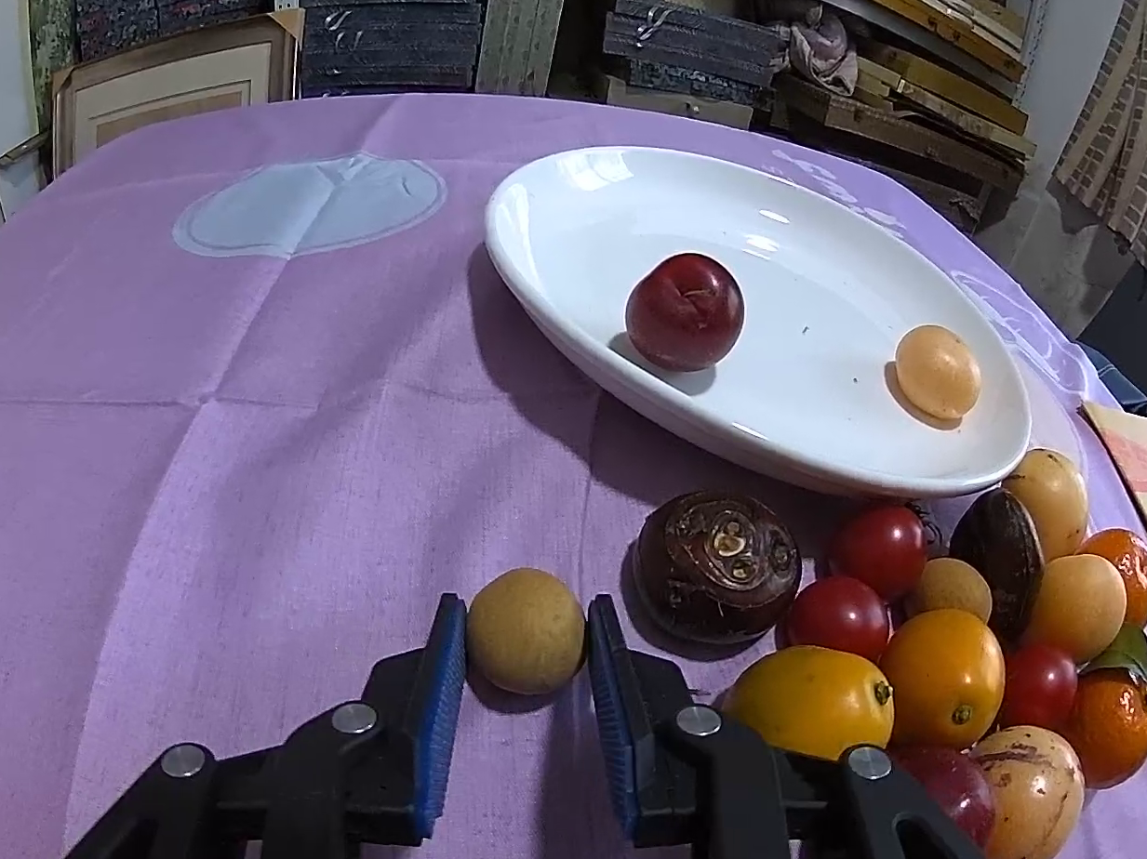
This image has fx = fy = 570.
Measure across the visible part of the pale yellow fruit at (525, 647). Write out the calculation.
True size ≈ 2.7 cm
Edges: (525, 568), (525, 693)
Size in pixels = 693 - 568 = 125 px
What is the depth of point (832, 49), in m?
0.999
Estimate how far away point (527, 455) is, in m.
0.173
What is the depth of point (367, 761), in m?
0.071
